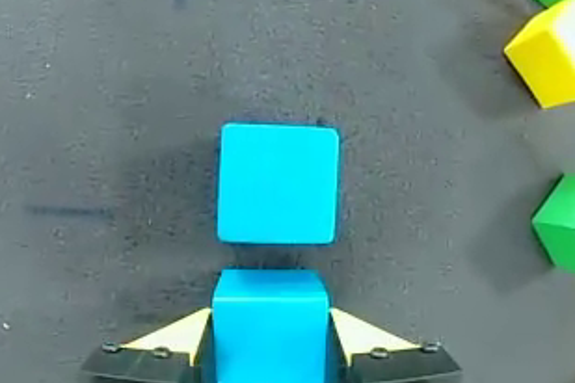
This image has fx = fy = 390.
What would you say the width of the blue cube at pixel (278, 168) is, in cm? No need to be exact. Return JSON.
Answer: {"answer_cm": 3}
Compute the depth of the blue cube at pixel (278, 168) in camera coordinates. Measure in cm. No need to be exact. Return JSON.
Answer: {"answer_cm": 10}
